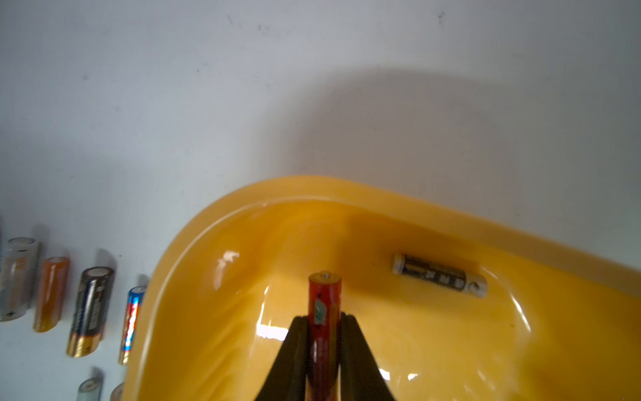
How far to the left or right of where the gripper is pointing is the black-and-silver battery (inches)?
right: 2.2 inches
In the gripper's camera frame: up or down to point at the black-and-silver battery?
up
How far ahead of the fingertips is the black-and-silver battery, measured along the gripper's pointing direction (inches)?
0.7 inches
